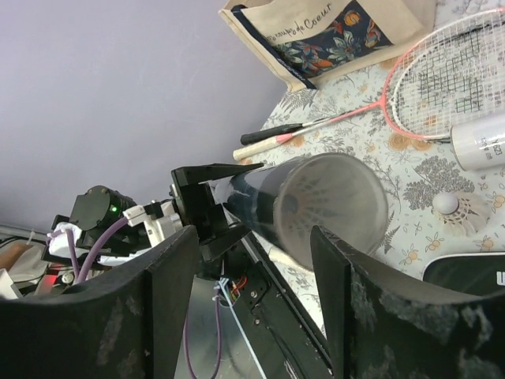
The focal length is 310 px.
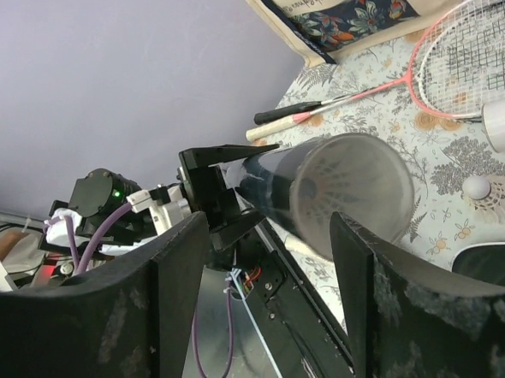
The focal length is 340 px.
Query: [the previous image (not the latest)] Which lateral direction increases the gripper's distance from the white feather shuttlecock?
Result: Left.
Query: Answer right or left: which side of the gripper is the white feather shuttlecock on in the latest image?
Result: Right.
